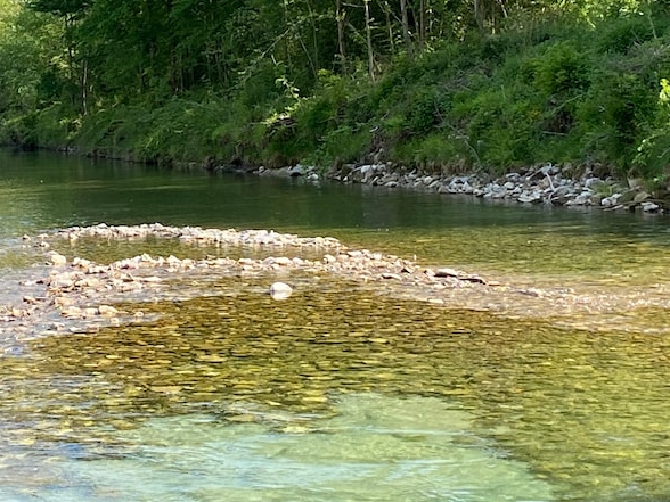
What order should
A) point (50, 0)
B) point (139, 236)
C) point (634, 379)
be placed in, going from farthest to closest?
point (50, 0) > point (139, 236) > point (634, 379)

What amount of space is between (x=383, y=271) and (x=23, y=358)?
5225 millimetres

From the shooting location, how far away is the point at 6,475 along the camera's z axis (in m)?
6.51

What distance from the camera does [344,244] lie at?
649 inches

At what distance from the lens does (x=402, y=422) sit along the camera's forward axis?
7.49 metres

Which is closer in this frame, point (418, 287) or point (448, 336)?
point (448, 336)

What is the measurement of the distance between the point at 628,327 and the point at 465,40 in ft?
69.2

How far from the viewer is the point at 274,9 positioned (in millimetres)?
36895

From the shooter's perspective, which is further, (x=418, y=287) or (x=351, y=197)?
(x=351, y=197)

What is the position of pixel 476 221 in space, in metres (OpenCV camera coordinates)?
(2.33, -0.50, 19.09)

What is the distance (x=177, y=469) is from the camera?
6.62 meters

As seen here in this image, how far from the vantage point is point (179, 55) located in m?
45.5

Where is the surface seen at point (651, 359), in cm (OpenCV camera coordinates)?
(240, 82, 902)

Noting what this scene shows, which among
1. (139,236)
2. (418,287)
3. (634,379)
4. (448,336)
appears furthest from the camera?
(139,236)

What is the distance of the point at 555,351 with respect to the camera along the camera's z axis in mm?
9379

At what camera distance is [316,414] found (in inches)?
303

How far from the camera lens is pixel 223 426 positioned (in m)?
7.50

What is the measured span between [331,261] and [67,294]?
3.62m

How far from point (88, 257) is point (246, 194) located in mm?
10646

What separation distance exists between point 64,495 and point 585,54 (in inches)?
808

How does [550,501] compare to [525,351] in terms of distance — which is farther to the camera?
[525,351]

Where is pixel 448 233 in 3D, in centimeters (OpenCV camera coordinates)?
(170, -27, 1739)

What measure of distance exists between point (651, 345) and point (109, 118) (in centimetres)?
4228
